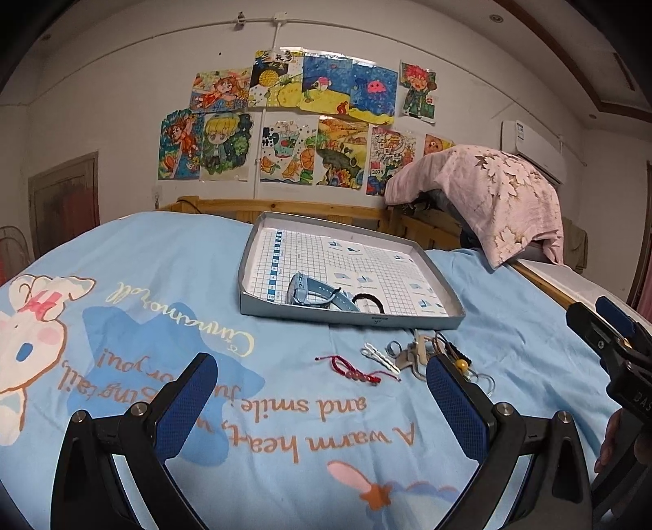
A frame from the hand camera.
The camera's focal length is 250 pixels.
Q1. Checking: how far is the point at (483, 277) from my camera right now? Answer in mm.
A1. 483

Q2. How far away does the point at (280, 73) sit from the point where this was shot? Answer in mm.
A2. 895

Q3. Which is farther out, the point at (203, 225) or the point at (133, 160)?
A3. point at (133, 160)

